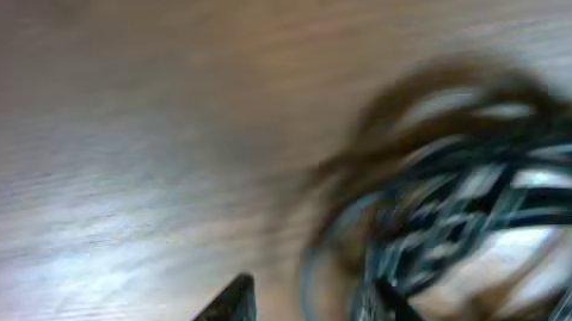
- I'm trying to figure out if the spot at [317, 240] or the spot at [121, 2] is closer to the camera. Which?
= spot at [121, 2]
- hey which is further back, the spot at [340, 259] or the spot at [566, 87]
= spot at [340, 259]
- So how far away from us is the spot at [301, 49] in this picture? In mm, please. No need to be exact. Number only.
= 92
